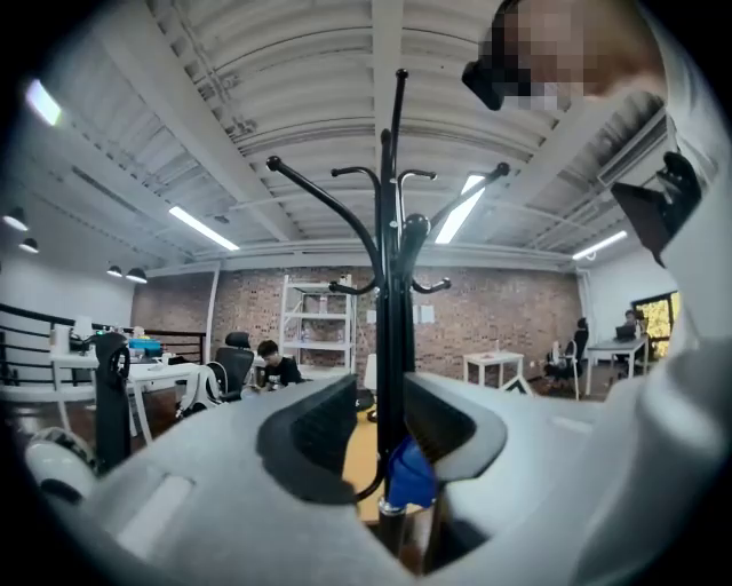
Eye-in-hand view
**Report the depth value at pixel x=295, y=213.
[A] 4.82 m
[B] 1.05 m
[C] 10.35 m
[D] 2.24 m**
D

**What's the spatial distance between pixel x=358, y=299 and pixel x=450, y=339?
[A] 0.83 m
[B] 1.54 m**
B

**Give me the depth of pixel x=358, y=299.
[A] 1.58 m
[B] 2.66 m**
B

**Range to pixel x=251, y=231?
[A] 5.19 m
[B] 2.56 m
[C] 10.51 m**
B

**Which sits in front relative to the camera, pixel x=381, y=411 or pixel x=215, y=271?
[A] pixel x=215, y=271
[B] pixel x=381, y=411**
B

**how far pixel x=215, y=271 from pixel x=251, y=231
[A] 1.23 m
[B] 0.62 m**
A

**What's the depth of pixel x=254, y=379 in this frame?
[A] 2.16 m
[B] 1.40 m
[C] 0.91 m
[D] 3.34 m**
A

**What's the depth to pixel x=450, y=339?
[A] 0.57 m
[B] 1.18 m
[C] 2.46 m**
C

